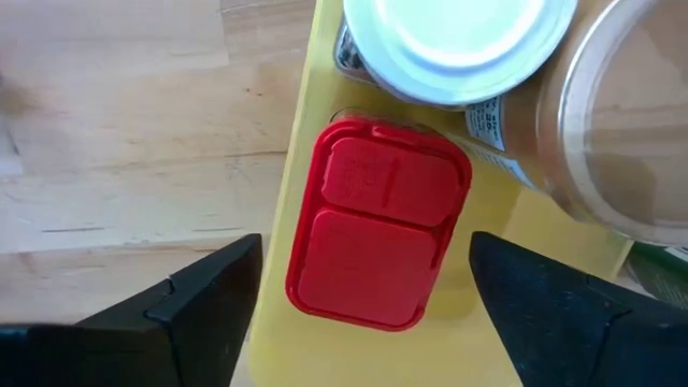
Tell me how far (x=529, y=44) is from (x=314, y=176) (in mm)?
63

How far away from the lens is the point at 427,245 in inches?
4.22

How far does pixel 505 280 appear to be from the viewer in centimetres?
8.8

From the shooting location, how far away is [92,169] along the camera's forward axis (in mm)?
194

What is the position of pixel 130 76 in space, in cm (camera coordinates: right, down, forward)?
(-10.8, -5.8, 17.8)

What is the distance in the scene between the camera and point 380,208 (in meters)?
0.105

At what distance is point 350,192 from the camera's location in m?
0.104

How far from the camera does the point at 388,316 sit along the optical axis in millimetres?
115

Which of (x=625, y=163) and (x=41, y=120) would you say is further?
(x=41, y=120)

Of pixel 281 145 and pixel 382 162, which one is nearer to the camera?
pixel 382 162

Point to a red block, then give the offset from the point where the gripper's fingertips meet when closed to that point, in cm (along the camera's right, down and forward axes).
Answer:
(378, 239), offset (0.1, -0.3, -0.2)

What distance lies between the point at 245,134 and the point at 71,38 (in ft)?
0.320

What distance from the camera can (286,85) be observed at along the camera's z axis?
6.92 inches

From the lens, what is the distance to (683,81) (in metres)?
0.066

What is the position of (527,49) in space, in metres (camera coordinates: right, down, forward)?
(0.036, -0.027, 0.067)

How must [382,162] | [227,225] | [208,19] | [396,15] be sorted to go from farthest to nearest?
[227,225]
[208,19]
[382,162]
[396,15]

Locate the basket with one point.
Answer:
[282,215]

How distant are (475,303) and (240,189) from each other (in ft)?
0.486

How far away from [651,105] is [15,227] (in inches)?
11.57

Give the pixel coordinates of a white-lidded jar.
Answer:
(457, 43)
